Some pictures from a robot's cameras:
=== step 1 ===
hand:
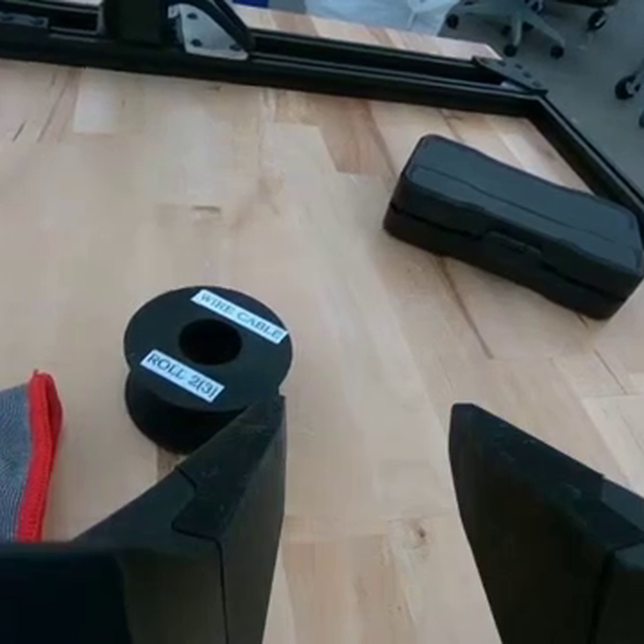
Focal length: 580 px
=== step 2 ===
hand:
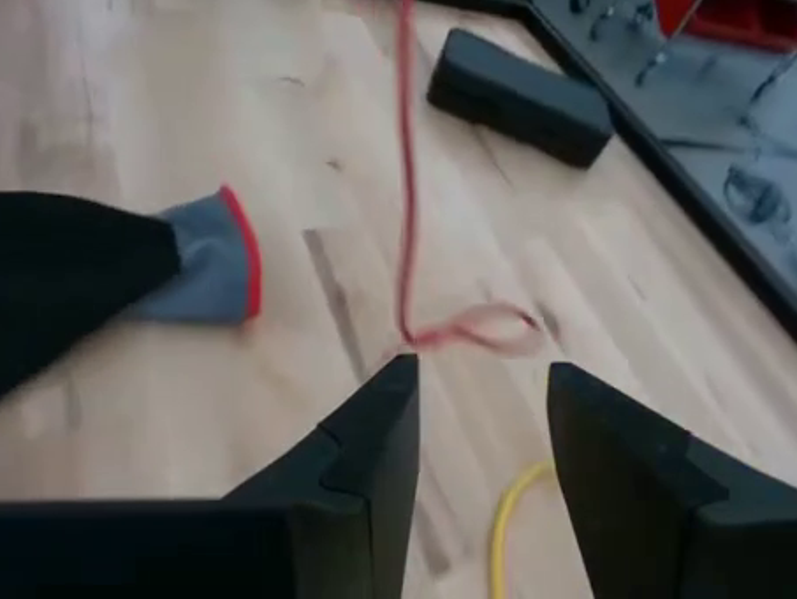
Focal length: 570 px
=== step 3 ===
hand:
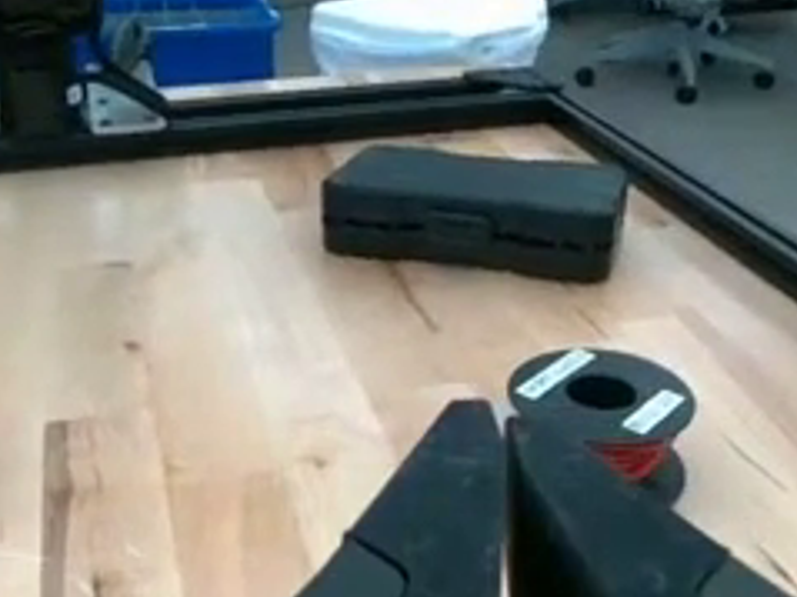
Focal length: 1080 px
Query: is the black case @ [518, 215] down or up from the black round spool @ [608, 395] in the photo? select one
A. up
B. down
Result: A.
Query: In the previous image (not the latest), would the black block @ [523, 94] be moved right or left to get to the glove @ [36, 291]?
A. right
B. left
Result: B.
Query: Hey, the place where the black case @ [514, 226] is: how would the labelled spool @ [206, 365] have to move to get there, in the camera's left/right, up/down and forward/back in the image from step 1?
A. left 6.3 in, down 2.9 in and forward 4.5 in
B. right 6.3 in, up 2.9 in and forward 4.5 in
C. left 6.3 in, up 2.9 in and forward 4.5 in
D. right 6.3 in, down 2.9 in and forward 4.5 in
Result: B.
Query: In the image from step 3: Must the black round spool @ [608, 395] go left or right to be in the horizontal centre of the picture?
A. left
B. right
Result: A.
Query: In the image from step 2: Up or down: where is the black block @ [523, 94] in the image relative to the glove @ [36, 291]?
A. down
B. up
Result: B.
